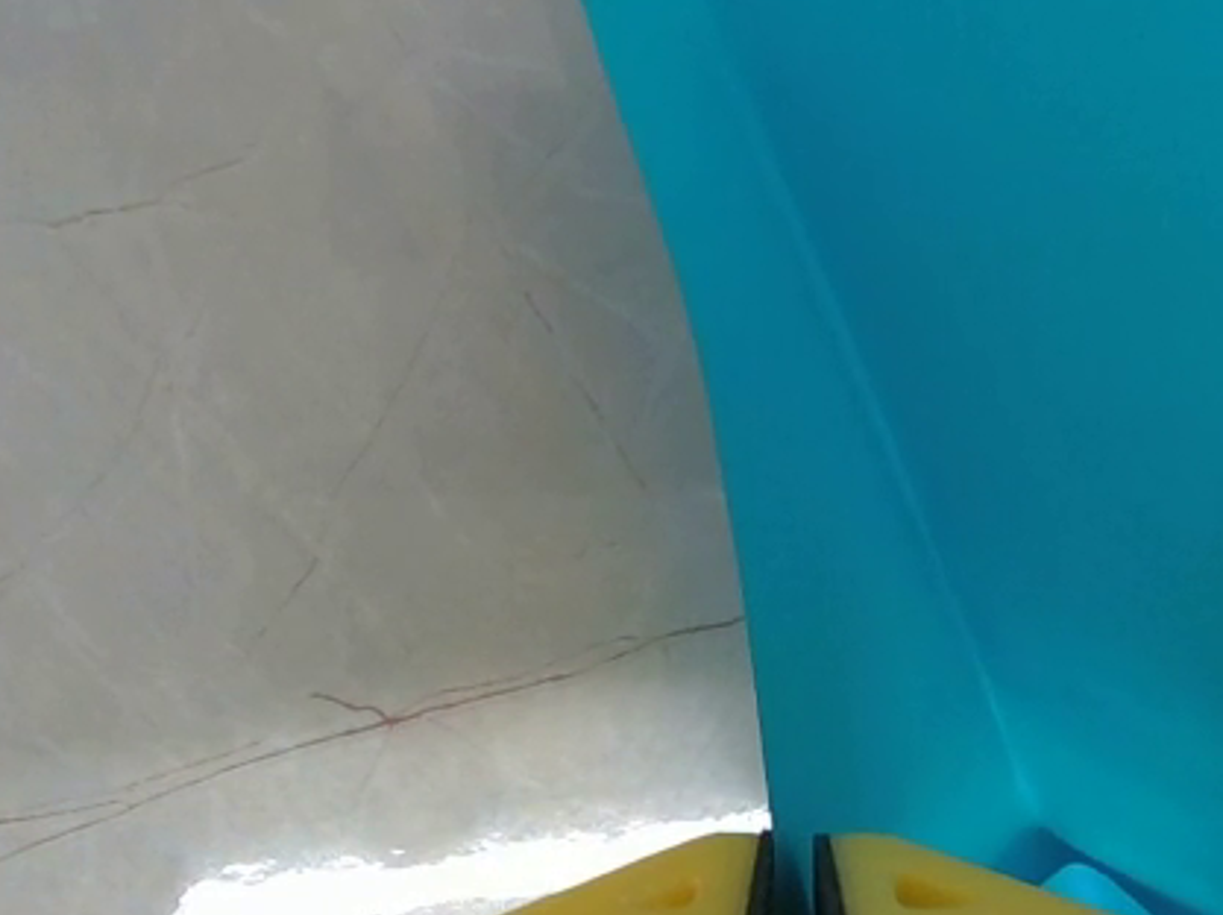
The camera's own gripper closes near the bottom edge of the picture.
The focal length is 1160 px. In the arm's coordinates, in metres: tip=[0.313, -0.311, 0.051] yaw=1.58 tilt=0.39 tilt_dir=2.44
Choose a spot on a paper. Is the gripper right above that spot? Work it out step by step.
Paper: at (1183, 391)
Spot straight below the gripper: (717, 740)
Gap right in the picture ≈ 0.033 m
Gap up in the picture ≈ 0.040 m
Picture right, in the arm's axes = (cos(yaw), sin(yaw)) = (cos(1.58), sin(1.58)) = (-0.009, 1.000)
Picture up, in the arm's axes = (-sin(yaw), cos(yaw)) = (-1.000, -0.009)
Move = gap right · picture right + gap up · picture up = 0.033 · (-0.009, 1.000) + 0.040 · (-1.000, -0.009) = (-0.040, 0.033) m
Goal = tip + move = (0.313, -0.311) + (-0.040, 0.033) = (0.273, -0.278) m
Distance to move = √((-0.040)² + 0.033²) = 0.052 m
Lined up (within 0.02 m)? 0.052 ≥ 0.02, so no
